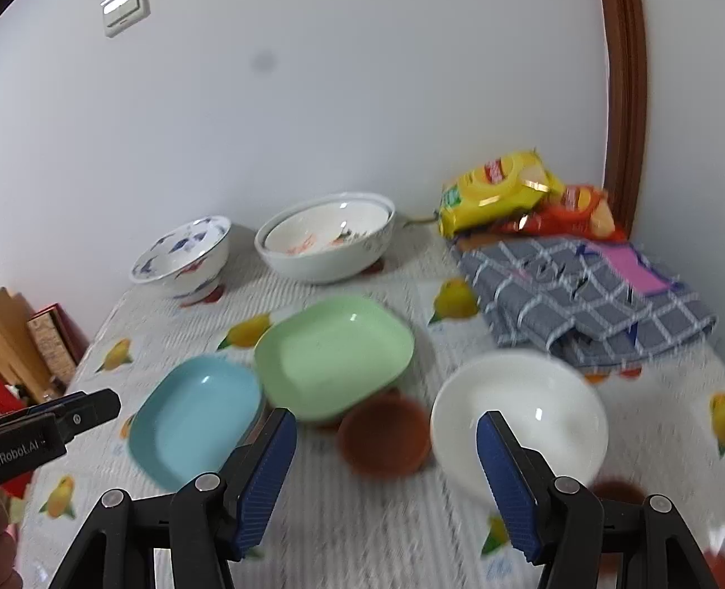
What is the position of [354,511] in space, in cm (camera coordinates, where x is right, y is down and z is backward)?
(-0.8, 15.8, -21.7)

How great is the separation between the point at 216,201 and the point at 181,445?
412mm

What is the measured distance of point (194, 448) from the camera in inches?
10.82

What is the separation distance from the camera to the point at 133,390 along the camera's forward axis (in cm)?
35.9

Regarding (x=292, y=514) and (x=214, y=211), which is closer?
(x=292, y=514)

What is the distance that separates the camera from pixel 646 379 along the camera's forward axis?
242 mm

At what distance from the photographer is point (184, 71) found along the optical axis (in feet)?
1.35

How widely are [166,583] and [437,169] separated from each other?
634 millimetres

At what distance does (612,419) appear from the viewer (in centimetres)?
22.4

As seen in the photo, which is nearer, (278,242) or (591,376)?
(591,376)

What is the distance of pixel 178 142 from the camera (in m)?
0.48

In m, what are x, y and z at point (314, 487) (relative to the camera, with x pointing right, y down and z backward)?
(-0.040, 0.149, -0.238)

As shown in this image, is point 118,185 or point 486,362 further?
point 118,185

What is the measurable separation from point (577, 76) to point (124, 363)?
849 mm

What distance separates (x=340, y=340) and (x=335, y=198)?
26.9 cm

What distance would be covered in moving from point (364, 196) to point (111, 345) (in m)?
0.47

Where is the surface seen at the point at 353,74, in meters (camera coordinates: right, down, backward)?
(-0.019, -0.333, -0.445)

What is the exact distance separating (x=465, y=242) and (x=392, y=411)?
0.29 m

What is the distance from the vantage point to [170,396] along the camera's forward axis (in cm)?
31.7

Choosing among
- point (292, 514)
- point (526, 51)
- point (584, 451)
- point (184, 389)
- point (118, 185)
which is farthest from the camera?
point (118, 185)

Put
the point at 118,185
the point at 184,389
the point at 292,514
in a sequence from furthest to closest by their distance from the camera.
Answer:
1. the point at 118,185
2. the point at 184,389
3. the point at 292,514

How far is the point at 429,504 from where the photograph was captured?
0.693 feet

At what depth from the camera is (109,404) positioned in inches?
6.25
